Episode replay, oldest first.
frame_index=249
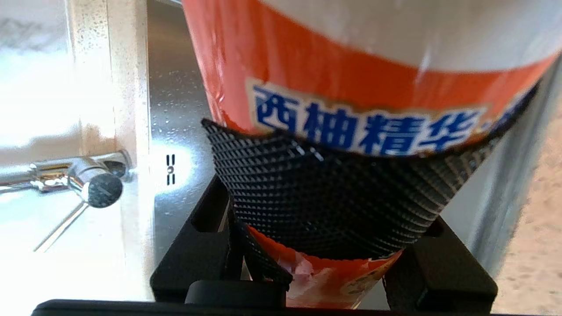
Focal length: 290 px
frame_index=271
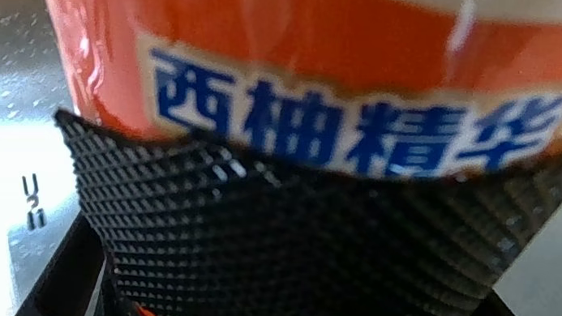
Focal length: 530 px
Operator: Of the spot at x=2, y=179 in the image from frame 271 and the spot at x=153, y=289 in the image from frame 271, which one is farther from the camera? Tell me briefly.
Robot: It would be the spot at x=2, y=179 in the image from frame 271.
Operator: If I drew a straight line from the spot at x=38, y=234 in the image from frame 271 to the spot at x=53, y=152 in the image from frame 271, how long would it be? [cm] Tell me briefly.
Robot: The distance is about 7.2 cm.
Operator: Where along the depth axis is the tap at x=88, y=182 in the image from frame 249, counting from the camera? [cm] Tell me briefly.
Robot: I'd estimate 34.3 cm.
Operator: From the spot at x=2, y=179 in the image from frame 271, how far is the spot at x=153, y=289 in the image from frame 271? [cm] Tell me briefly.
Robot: It comes to 37.8 cm.
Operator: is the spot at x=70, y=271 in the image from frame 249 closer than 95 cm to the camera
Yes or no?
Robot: yes
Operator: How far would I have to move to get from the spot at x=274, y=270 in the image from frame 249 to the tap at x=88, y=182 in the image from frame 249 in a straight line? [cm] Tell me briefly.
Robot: It's about 34.6 cm.
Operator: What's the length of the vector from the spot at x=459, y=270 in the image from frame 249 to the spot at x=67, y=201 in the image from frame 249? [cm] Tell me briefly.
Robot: Roughly 52.6 cm in a straight line.
